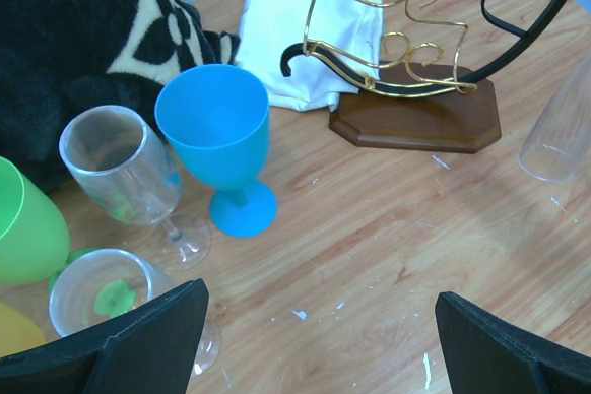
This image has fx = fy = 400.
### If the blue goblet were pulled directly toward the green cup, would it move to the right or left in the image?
left

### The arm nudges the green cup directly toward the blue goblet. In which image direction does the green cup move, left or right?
right

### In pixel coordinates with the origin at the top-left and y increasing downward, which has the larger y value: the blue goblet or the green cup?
the green cup

